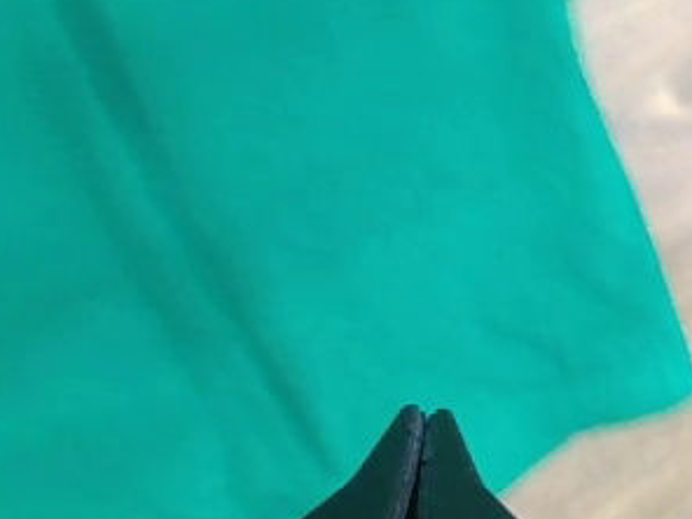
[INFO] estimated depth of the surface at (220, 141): 22 centimeters.
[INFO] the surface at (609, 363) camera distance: 29 centimeters.
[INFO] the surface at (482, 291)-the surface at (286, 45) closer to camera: The surface at (286, 45).
